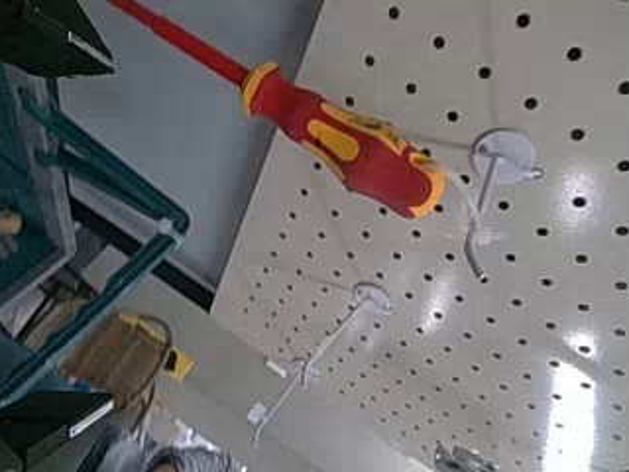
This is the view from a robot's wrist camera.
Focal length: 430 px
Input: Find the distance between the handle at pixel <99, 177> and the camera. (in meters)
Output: 0.274 m.
